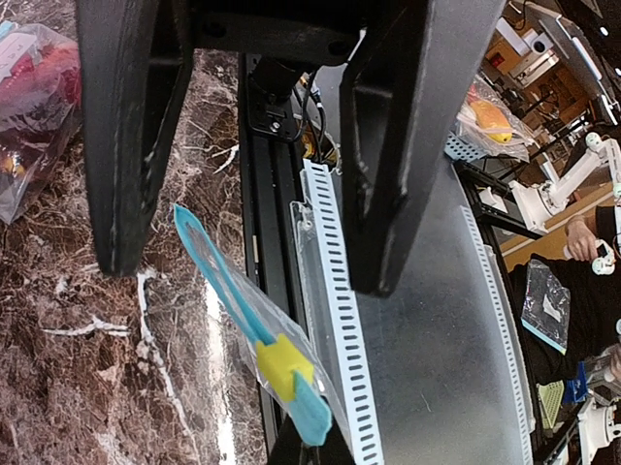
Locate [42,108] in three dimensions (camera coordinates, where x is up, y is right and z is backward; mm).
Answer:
(101, -210, -198)

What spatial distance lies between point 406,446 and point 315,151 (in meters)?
0.391

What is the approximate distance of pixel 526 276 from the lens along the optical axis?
0.663 m

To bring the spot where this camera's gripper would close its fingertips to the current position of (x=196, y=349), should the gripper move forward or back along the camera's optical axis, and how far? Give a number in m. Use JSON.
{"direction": "forward", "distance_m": 0.163}

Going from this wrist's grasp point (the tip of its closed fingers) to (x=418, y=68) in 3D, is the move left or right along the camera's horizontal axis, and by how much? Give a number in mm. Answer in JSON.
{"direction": "right", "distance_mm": 17}

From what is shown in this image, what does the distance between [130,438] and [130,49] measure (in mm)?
258

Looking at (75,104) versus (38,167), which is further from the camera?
(75,104)

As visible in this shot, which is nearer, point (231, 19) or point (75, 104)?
point (231, 19)

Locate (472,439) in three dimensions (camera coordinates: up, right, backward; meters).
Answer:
(-0.285, 0.236, -0.360)

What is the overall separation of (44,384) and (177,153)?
0.256m

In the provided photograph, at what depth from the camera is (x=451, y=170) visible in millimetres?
673

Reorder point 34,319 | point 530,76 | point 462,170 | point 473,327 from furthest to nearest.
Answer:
point 530,76, point 462,170, point 473,327, point 34,319

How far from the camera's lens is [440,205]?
56.7 centimetres

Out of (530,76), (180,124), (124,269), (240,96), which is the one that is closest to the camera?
(124,269)

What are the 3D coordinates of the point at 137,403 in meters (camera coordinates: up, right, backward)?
(-0.129, -0.126, -0.210)

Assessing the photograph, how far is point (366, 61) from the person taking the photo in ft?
0.265

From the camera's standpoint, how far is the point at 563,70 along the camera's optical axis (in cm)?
332.0

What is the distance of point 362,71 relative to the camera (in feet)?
0.277

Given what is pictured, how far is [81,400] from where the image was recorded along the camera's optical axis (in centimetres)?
18.7

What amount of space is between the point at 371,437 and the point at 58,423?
0.286 m

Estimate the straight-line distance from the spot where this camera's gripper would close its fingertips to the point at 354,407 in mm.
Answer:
246

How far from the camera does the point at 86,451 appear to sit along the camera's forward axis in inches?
6.72

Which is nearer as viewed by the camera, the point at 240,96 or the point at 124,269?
the point at 124,269

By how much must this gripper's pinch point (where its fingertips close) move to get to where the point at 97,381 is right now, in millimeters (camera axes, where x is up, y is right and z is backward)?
(-57, -156, -108)

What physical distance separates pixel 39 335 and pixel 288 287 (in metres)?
0.235

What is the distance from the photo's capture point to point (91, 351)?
0.685ft

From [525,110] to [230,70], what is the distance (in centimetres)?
478.0
